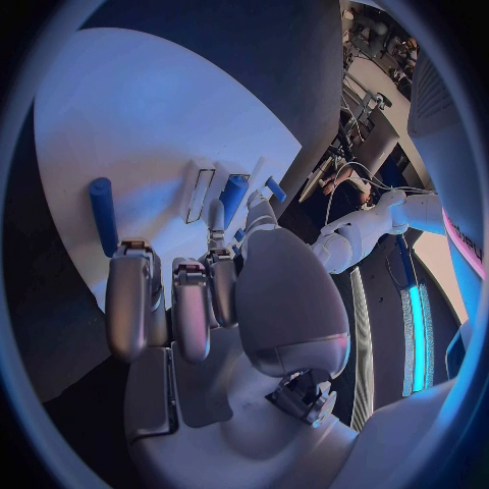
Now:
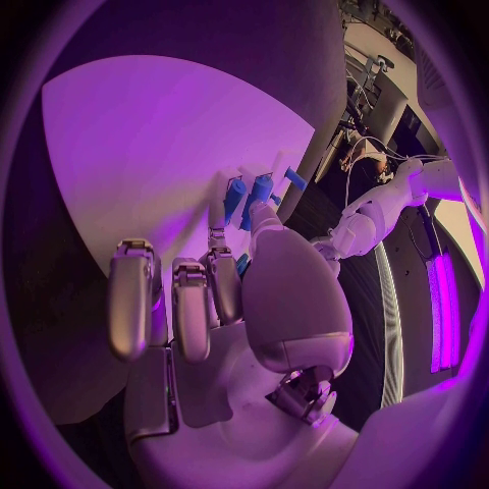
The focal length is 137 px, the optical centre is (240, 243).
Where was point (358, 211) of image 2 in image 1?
[336, 231]
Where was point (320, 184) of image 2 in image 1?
[303, 205]
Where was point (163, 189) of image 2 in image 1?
[130, 167]
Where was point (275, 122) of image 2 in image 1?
[259, 126]
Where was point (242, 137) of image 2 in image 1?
[222, 131]
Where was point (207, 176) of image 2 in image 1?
[178, 164]
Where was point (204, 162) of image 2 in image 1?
[176, 148]
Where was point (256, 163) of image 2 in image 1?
[234, 163]
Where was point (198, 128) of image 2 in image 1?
[173, 111]
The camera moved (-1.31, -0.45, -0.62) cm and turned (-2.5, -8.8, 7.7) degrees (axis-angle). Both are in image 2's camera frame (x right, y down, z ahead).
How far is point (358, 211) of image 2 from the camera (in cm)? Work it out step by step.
Match in image 1: (336, 231)
Lens distortion: too large to triangulate
Depth by eye ≈ 27.7 cm
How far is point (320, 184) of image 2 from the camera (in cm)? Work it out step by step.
Match in image 1: (303, 205)
Lens distortion: too large to triangulate
Depth by eye ≈ 203.9 cm
